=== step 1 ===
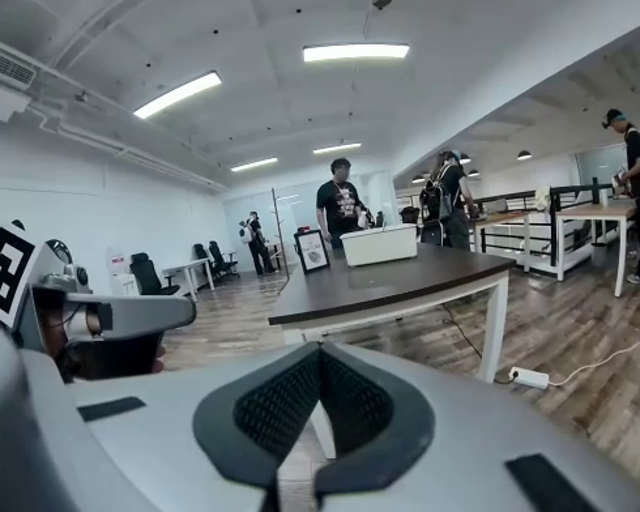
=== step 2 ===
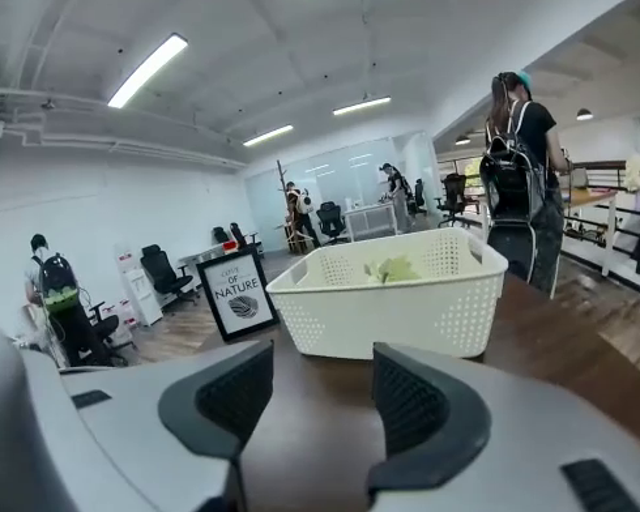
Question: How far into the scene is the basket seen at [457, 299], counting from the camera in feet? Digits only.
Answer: 0.7

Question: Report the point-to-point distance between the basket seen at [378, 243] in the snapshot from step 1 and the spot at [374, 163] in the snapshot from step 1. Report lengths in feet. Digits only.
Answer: 17.7

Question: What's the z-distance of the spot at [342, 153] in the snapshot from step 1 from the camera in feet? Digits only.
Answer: 17.7

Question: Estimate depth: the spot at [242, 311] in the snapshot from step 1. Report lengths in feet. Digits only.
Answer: 9.0

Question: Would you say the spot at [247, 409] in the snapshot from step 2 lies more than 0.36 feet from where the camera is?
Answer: no

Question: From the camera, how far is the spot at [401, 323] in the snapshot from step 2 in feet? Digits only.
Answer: 0.8

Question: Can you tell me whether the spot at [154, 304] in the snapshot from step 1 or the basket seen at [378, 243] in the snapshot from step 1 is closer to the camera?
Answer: spot at [154, 304] in the snapshot from step 1

